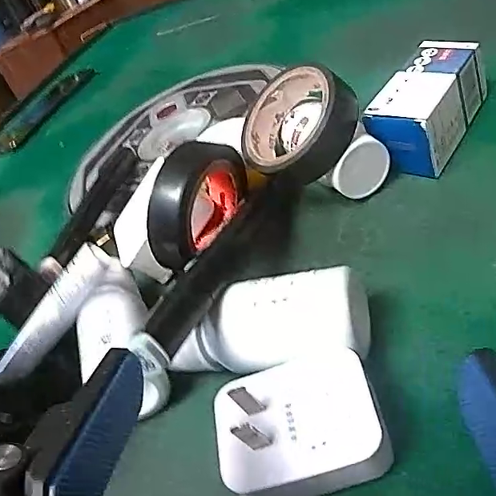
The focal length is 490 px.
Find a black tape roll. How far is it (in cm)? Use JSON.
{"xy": [181, 175], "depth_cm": 20.4}
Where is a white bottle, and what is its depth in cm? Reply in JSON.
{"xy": [261, 324], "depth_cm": 17.4}
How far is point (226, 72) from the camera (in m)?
0.417
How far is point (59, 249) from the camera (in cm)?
24.5
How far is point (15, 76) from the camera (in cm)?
162.1
